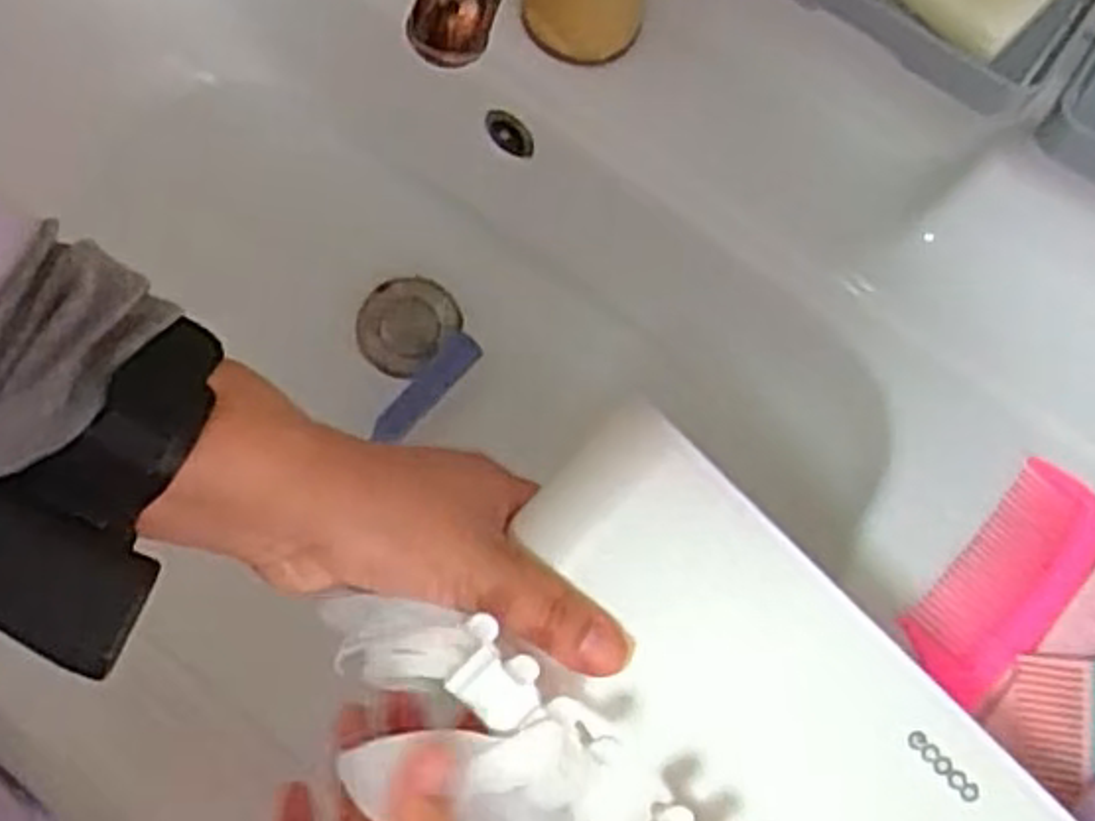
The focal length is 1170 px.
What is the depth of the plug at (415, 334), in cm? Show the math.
Endpoints: (365, 361), (442, 286)
Physical span ≈ 6.2 cm
Span in pixels = √((442 − 365)² + (361 − 286)²) = 107 px
Distance = focal length × physical span / span in pixels = 1170 × 6.2 / 107 = 67.8 cm
